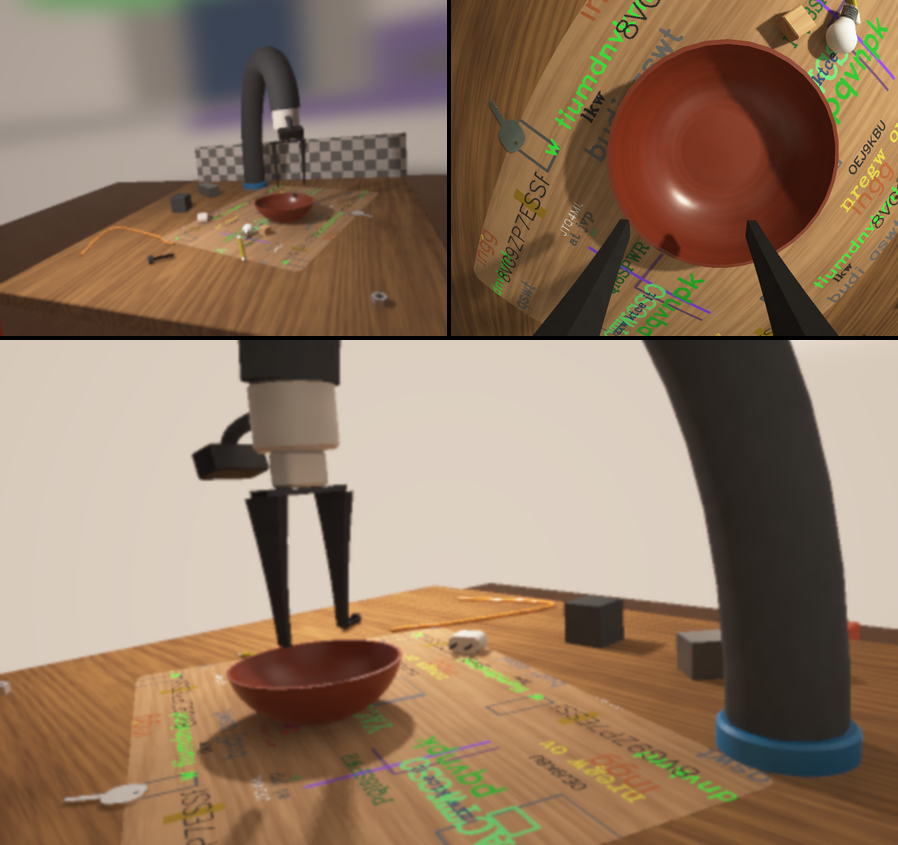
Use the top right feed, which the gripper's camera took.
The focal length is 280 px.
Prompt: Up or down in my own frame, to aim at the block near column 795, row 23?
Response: up

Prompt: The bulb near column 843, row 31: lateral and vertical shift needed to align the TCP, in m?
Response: right 0.115 metres; up 0.124 metres

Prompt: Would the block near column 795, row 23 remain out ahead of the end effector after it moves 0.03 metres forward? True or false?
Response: true

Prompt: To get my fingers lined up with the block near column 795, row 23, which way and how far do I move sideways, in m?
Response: right 0.077 metres

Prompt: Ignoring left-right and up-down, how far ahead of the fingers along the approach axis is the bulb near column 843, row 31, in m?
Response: 0.055 metres

